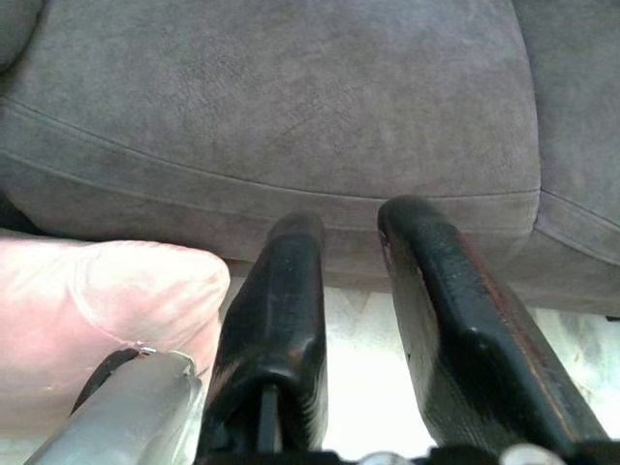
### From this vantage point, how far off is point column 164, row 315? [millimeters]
Close to 371 mm.

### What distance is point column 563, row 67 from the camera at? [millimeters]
About 440 mm.

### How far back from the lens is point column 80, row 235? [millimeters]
It's about 383 mm away.

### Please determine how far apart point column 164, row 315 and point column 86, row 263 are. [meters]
Straight line: 0.083 m.

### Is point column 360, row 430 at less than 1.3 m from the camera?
yes

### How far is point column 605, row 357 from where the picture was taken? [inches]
Roughly 31.8 in from the viewpoint.

